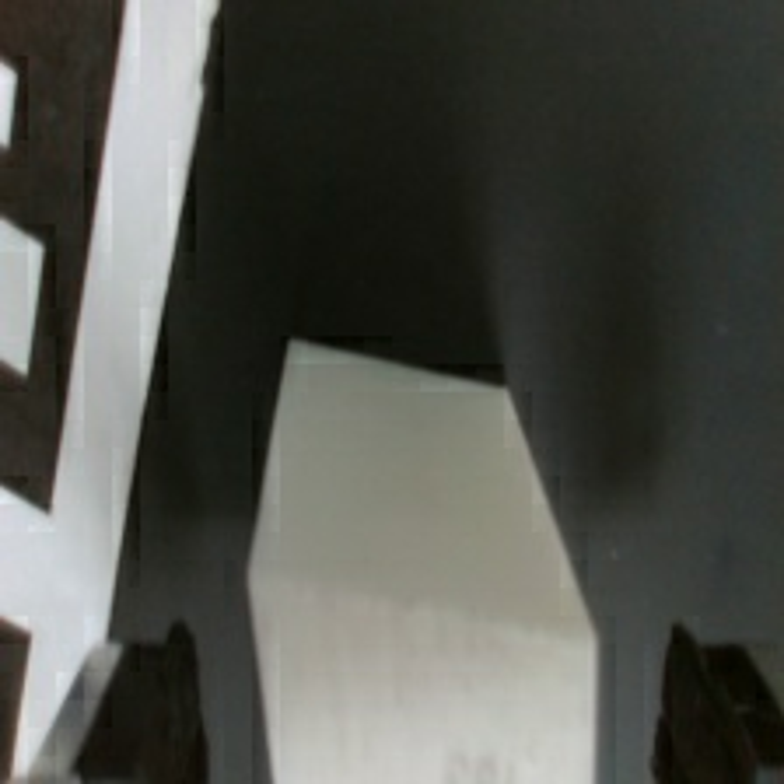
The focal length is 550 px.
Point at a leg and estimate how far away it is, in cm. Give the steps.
Pixel: (404, 526)
Edges: (250, 561), (568, 561)
Size in the image = 568 − 250 = 318 px
Physical size ≈ 3.5 cm
Depth = focal length × physical size / size in the image = 550 × 3.5 / 318 = 6.1 cm
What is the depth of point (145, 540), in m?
0.094
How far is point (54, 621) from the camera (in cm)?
9.6
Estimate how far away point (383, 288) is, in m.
0.087
